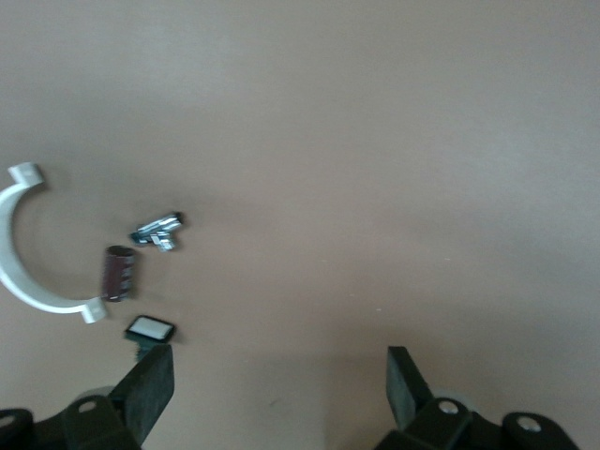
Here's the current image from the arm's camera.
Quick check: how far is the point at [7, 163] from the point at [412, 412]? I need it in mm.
502 mm
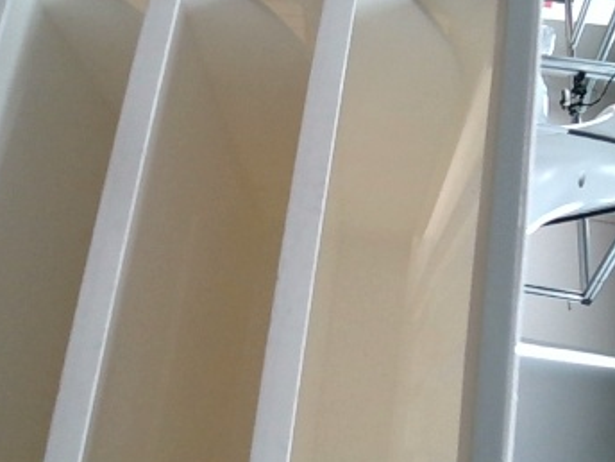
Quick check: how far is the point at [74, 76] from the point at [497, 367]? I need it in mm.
213 mm
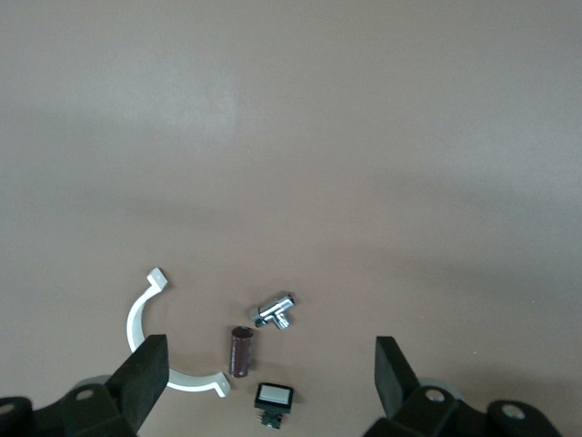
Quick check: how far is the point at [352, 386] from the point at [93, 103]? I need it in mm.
505 mm
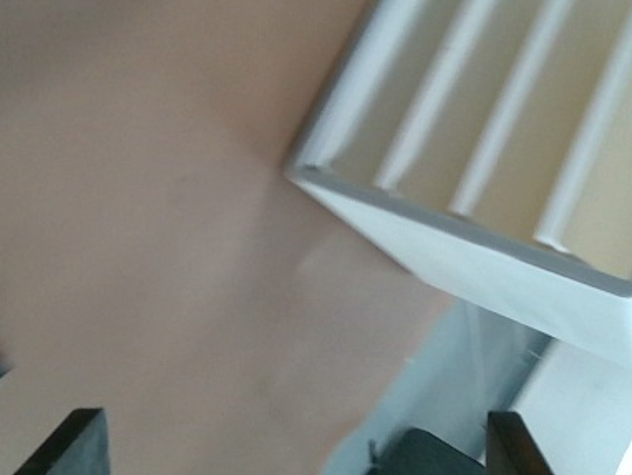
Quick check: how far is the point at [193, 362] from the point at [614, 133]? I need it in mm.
379 mm
